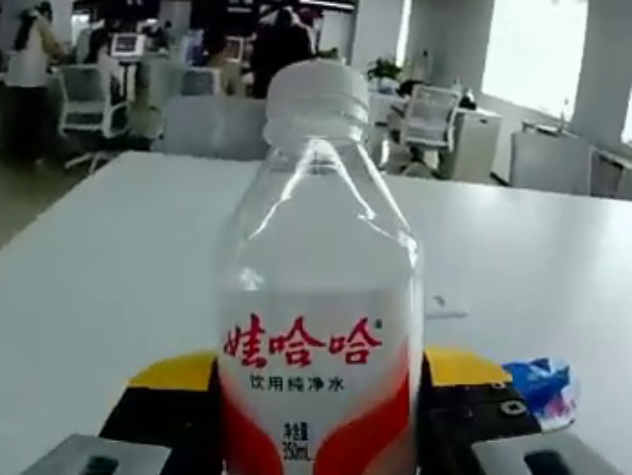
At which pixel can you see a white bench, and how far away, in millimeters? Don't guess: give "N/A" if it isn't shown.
<129, 280>, 491 mm
